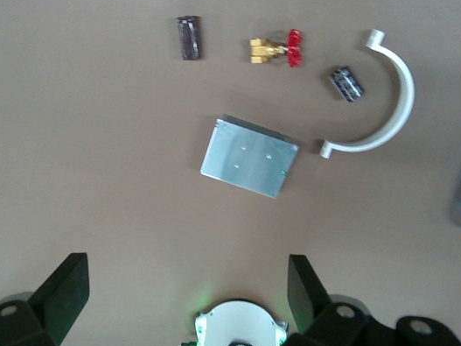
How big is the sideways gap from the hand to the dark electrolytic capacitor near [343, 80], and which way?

20.2 centimeters right

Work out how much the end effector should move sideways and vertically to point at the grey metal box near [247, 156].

7.0 centimeters right; 1.2 centimeters up

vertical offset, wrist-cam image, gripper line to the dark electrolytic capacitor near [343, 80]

12.6 centimeters up

